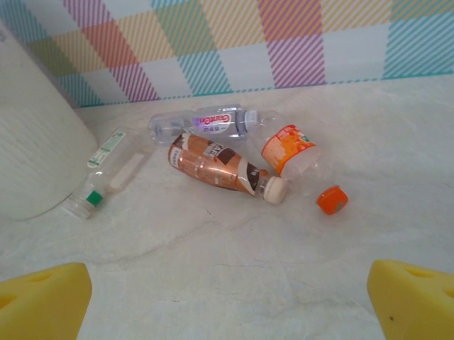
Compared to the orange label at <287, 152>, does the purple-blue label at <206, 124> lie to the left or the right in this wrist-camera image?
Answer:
Left
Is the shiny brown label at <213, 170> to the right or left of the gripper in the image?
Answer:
Left
